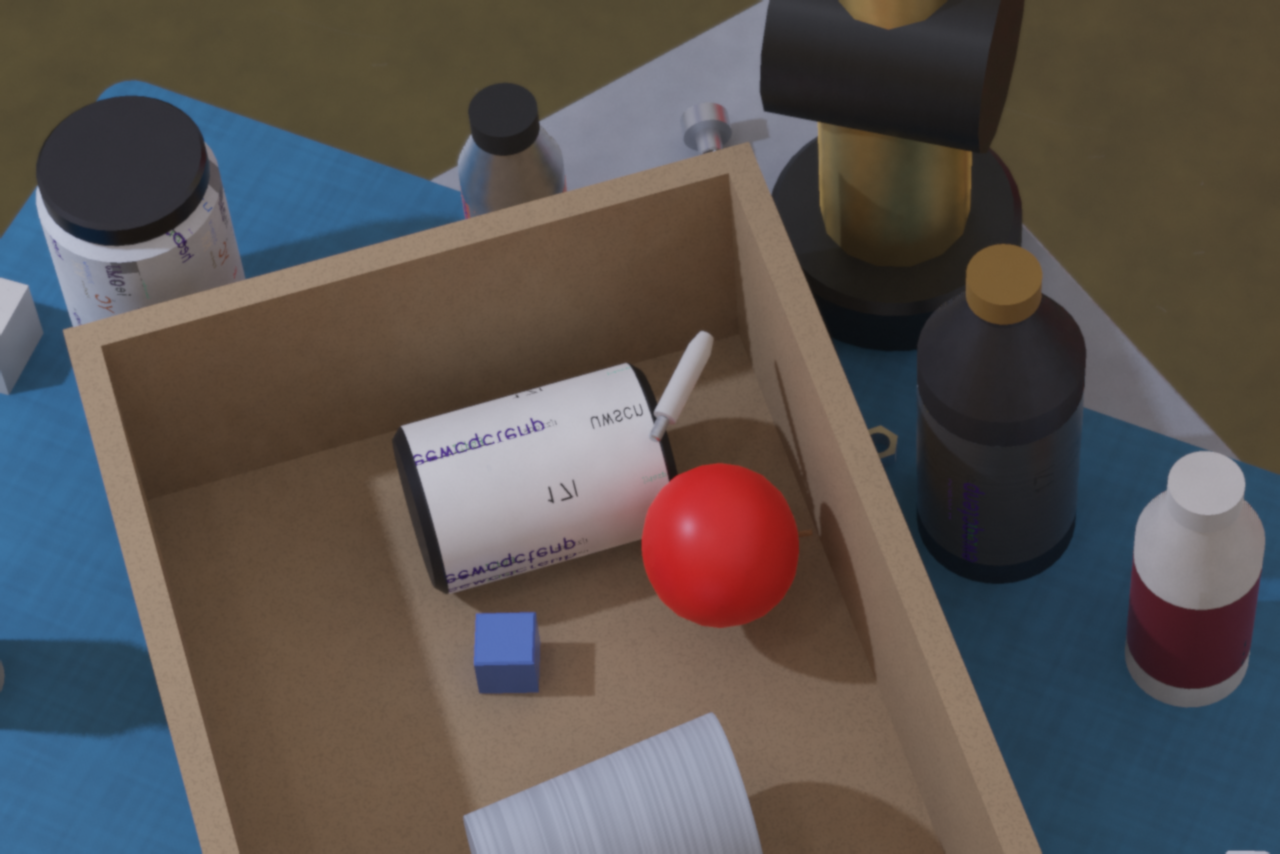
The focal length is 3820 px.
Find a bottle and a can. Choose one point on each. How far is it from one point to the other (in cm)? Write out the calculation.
Bottle: pixel (1194, 584), depth ≈ 151.8 cm
Can: pixel (533, 477), depth ≈ 159.2 cm
Gap across the image ≈ 26.8 cm
Depth gap = 159.2 - 151.8 = 7.4 cm
Straight-line distance = √(gap across the image² + depth gap²) = √(26.8² + 7.4²) = 27.8 cm
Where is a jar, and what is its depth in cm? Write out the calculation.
Location: (133, 208)
Edges: (103, 99), (159, 302)
Size in the image = √((159 - 103)² + (302 - 99)²) = 211 px
Real size ≈ 9.1 cm
Distance = focal length · real size / size in the image = 3820 · 9.1 / 211 = 164.7 cm
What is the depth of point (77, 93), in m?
2.879
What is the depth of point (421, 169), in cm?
281.9
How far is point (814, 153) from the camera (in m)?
1.727
